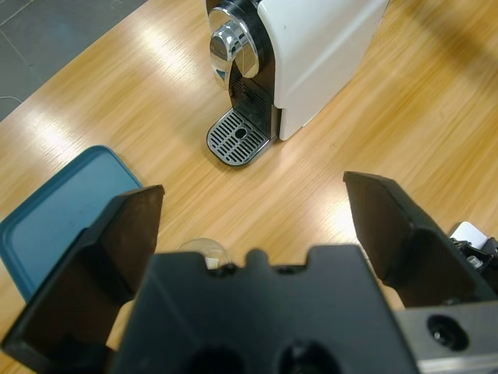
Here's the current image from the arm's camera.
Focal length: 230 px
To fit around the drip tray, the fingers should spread 3.3 inches.
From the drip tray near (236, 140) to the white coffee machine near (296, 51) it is 6.5 inches.
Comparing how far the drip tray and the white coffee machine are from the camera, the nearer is the white coffee machine.
